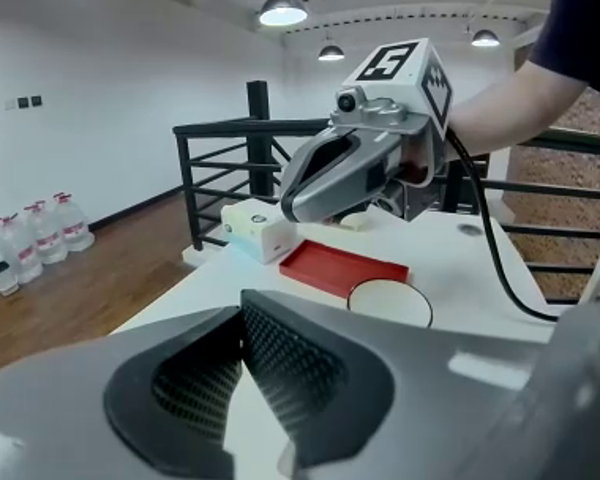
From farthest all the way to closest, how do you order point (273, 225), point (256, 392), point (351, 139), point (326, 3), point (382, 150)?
point (326, 3) > point (273, 225) > point (256, 392) > point (351, 139) > point (382, 150)

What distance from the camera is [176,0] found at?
160.9 centimetres

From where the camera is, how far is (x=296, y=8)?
1.509 m

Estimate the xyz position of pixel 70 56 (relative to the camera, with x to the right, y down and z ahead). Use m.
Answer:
(-1.940, -1.533, 1.028)

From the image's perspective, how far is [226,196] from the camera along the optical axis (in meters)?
1.368

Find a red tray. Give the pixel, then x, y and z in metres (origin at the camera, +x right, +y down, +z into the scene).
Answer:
(345, 264), at (0.084, 0.046, 0.468)

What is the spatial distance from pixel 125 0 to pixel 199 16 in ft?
3.684

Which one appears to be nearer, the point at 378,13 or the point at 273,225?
the point at 273,225

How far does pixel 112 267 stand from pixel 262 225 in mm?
1755

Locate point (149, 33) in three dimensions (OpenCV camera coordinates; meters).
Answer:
(-1.532, -2.195, 1.592)

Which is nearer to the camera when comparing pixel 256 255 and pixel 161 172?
pixel 256 255

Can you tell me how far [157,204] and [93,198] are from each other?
818 millimetres

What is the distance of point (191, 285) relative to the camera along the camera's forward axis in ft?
1.282

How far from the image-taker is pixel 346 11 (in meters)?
2.620

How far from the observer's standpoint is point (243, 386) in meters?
0.262

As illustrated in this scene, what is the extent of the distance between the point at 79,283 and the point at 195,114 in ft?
7.861

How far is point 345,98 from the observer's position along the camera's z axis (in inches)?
7.85

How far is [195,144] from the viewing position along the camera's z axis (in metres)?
2.595
